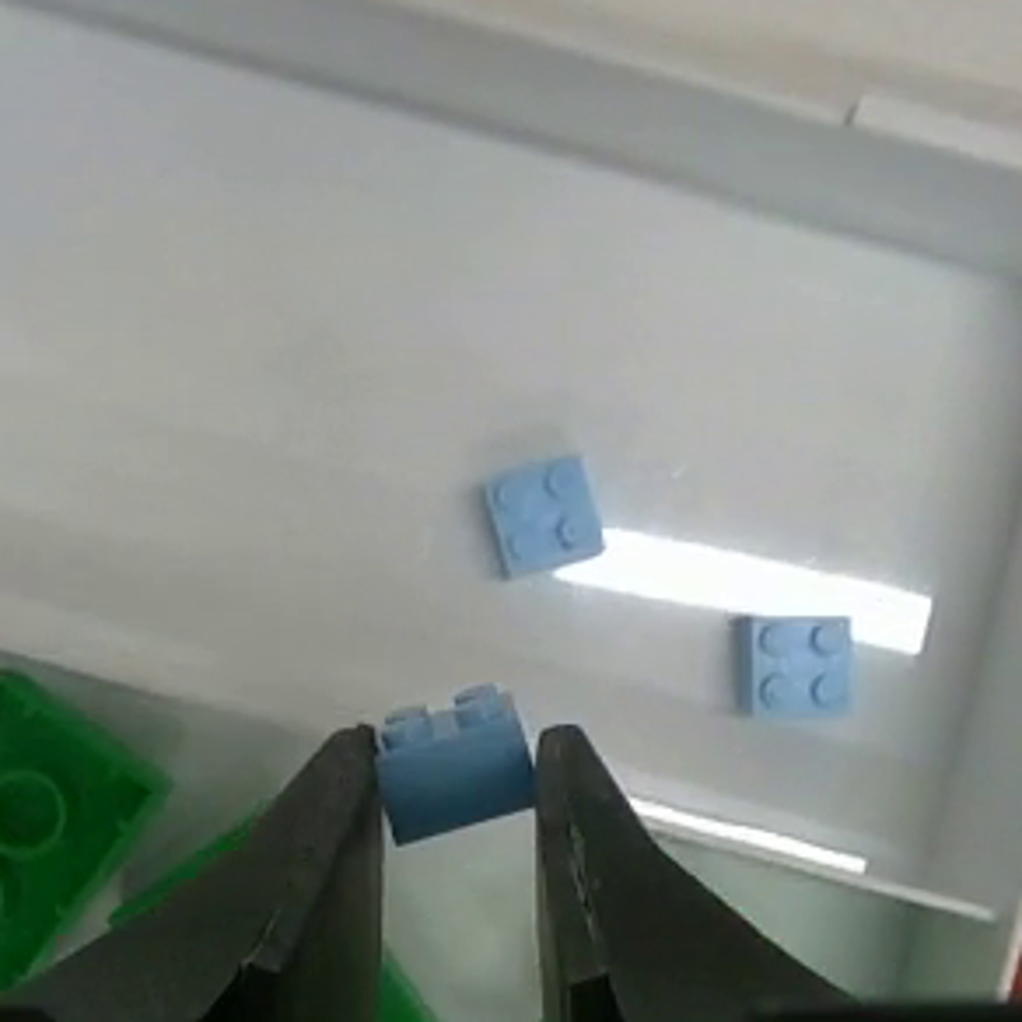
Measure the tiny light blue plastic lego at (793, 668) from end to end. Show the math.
Actual size ≈ 1.7 cm
Edges: (743, 668), (852, 668)
Size in pixels = 852 - 743 = 109 px
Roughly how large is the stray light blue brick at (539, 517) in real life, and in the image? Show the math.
Actual size ≈ 1.6 cm
Edges: (495, 530), (593, 502)
Size in pixels = √((593 - 495)² + (530 - 502)²) = 102 px
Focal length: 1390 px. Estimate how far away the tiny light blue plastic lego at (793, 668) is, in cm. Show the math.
Depth = focal length · actual size / size in pixels = 1390 · 1.7 / 109 = 21.7 cm
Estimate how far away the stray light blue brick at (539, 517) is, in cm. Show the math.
Depth = focal length · actual size / size in pixels = 1390 · 1.6 / 102 = 21.8 cm
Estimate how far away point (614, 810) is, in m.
0.116
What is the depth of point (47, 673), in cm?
22.1
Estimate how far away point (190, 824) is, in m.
0.221
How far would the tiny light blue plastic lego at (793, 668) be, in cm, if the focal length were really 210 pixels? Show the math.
Depth = focal length · actual size / size in pixels = 210 · 1.7 / 109 = 3.3 cm
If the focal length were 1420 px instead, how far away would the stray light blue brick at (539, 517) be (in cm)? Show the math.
Depth = focal length · actual size / size in pixels = 1420 · 1.6 / 102 = 22.3 cm
